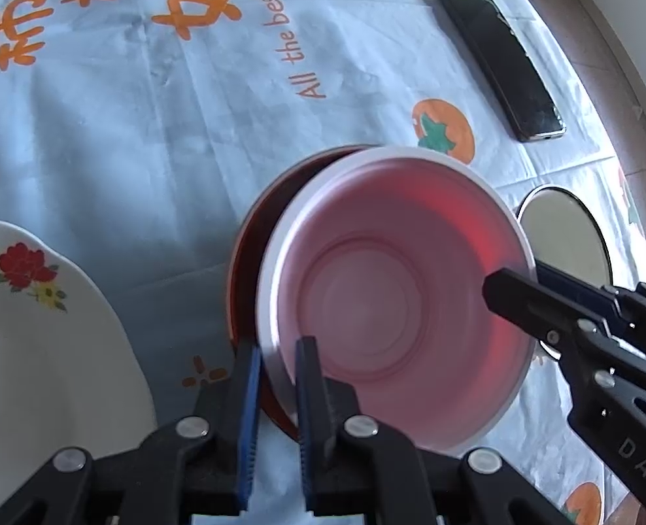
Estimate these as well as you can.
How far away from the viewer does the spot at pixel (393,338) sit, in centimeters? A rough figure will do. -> 18 cm.
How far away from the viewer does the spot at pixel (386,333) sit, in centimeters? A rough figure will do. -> 18 cm.
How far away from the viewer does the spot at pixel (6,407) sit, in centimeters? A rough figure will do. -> 13 cm.
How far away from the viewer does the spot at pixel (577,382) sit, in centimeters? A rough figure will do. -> 10 cm.
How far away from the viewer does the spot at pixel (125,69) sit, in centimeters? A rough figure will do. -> 19 cm.
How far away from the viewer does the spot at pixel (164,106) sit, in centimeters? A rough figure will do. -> 20 cm.
